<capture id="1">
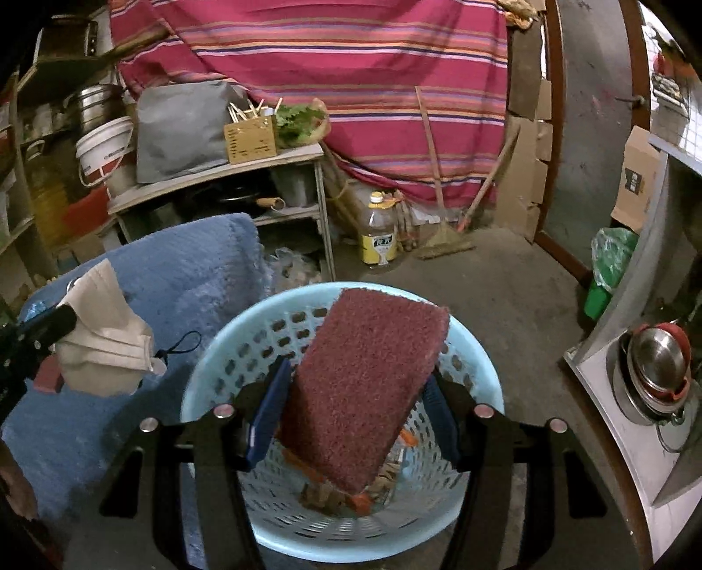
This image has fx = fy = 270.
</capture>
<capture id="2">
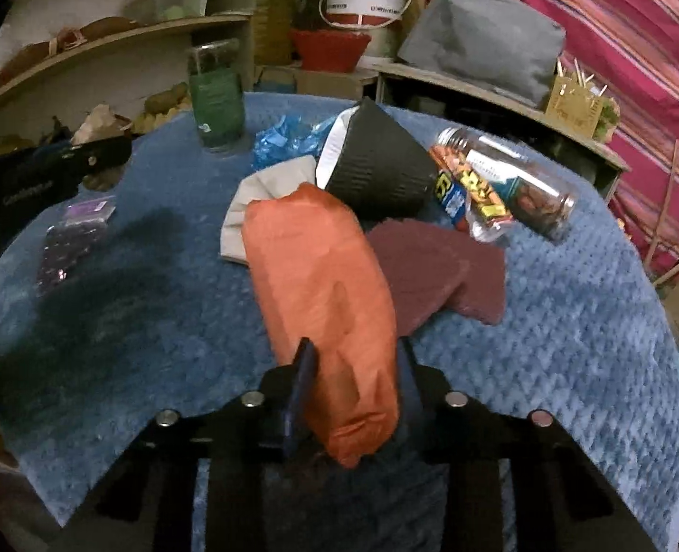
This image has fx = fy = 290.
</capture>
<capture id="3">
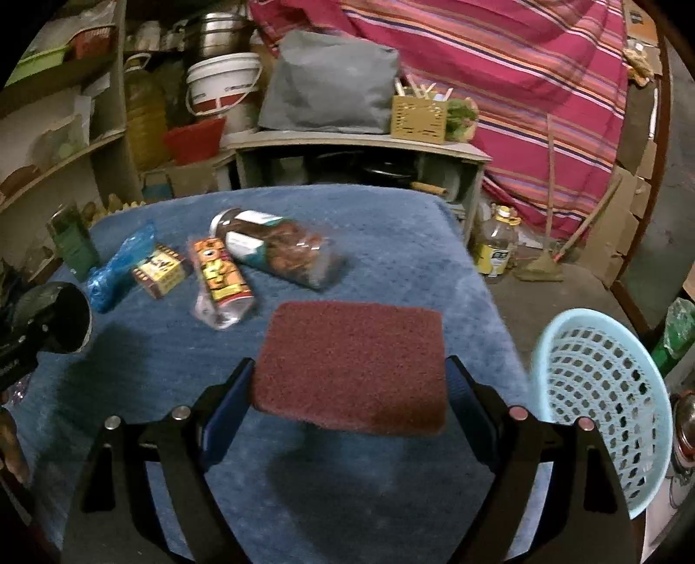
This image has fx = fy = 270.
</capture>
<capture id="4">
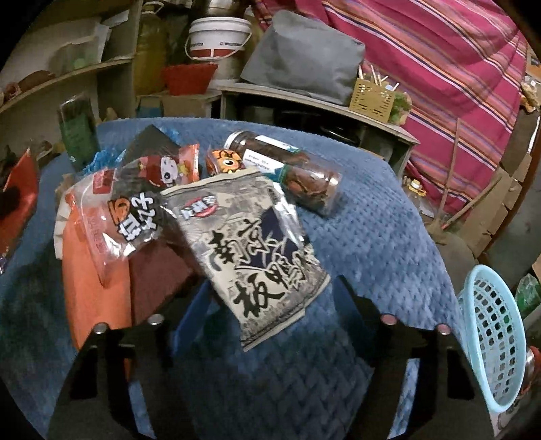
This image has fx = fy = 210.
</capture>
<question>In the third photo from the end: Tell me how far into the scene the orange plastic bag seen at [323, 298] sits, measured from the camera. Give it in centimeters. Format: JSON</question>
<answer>{"value_cm": 12.3}</answer>
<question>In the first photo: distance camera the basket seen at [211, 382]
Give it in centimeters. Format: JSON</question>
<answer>{"value_cm": 19.7}</answer>
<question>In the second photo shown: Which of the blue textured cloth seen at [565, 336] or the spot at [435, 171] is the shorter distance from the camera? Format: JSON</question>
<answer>{"value": "blue textured cloth seen at [565, 336]"}</answer>
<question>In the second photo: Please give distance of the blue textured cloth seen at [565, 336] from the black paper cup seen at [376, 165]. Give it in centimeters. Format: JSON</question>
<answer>{"value_cm": 16.5}</answer>
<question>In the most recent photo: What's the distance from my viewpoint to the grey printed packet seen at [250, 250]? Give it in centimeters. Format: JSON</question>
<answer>{"value_cm": 12.6}</answer>
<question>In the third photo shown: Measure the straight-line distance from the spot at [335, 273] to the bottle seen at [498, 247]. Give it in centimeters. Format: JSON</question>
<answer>{"value_cm": 91.4}</answer>
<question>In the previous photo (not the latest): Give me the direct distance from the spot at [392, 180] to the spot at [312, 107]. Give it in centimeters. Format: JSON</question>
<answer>{"value_cm": 34.1}</answer>
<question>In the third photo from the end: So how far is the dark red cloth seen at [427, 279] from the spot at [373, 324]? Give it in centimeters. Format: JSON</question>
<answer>{"value_cm": 4.2}</answer>
